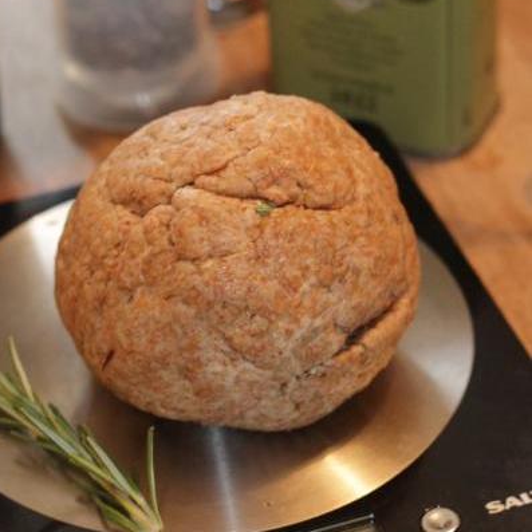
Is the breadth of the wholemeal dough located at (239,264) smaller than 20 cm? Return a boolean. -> True
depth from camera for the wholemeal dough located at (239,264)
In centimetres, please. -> 67.8 cm.
